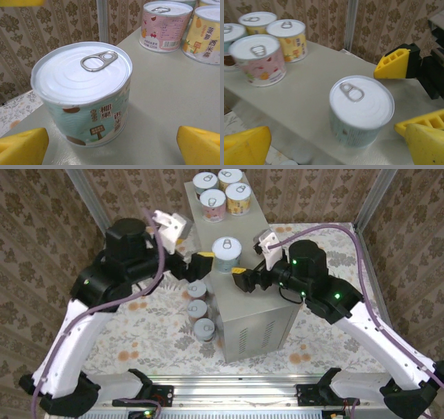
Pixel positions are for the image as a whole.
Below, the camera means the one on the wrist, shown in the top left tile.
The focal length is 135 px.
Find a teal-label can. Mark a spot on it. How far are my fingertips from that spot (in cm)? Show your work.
Where the fingertips would meet: pixel (112, 133), depth ≈ 9.3 cm
Teal-label can: pixel (82, 96), depth ≈ 8.3 cm
Ahead = object depth − fingertip depth = 8.3 − 9.3 = -1.0 cm
Right of the fingertips ≈ -1.9 cm
Down from the fingertips ≈ -2.7 cm
Distance = √(ahead² + right² + down²) = √((-1.0)² + (-1.9)² + (-2.7)²) = 3.4 cm
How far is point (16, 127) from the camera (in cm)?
13.3
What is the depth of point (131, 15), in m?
0.661
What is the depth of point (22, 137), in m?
0.075
